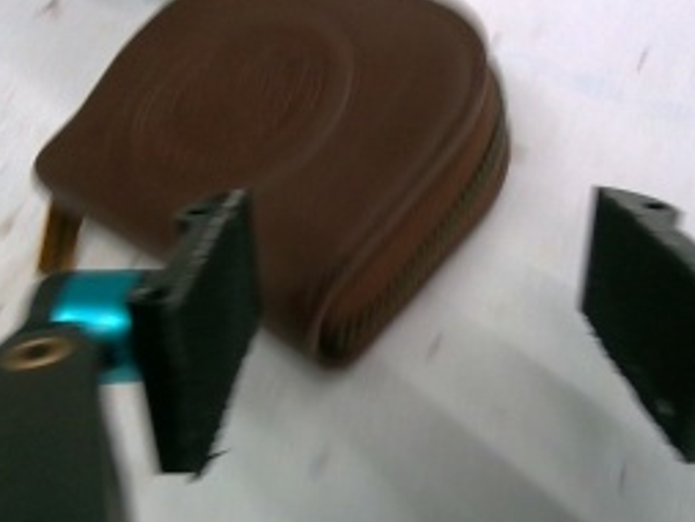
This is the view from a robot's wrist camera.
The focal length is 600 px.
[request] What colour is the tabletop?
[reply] White or pale grey
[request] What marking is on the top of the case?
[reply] A large embossed circle
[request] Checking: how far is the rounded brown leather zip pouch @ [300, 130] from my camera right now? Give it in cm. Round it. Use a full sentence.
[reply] In this image, the depth of the rounded brown leather zip pouch @ [300, 130] is roughly 12cm.
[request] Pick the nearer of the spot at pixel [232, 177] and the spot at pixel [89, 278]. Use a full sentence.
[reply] The spot at pixel [232, 177] and the spot at pixel [89, 278] differ in depth, and the closer of them is the spot at pixel [89, 278].
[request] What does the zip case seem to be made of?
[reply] Leather or faux leather
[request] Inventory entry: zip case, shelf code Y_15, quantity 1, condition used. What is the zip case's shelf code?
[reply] The zip case's shelf code is Y_15.
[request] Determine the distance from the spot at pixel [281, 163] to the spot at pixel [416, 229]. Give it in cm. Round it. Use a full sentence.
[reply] The real-world distance between the spot at pixel [281, 163] and the spot at pixel [416, 229] is approximately 3cm.
